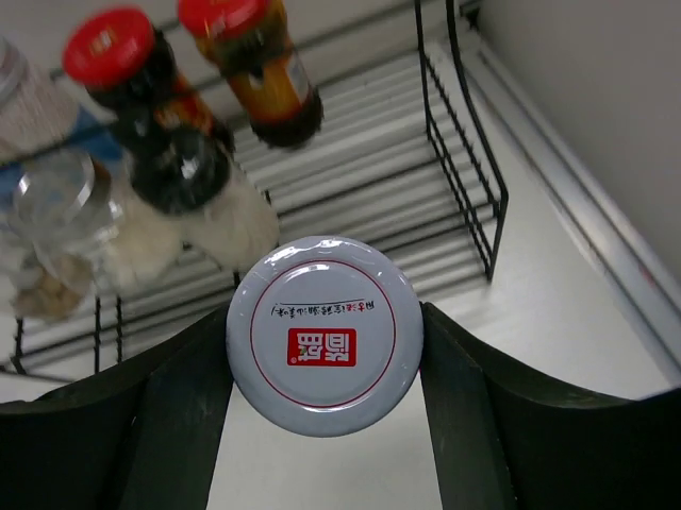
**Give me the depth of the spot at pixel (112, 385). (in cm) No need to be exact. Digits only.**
8

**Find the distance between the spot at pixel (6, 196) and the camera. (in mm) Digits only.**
335

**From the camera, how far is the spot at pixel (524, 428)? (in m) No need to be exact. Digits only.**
0.06

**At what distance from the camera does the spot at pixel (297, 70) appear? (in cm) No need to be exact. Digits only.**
32

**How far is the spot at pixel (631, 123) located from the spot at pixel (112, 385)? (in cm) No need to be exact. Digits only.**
45

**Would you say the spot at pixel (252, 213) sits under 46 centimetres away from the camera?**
Yes.

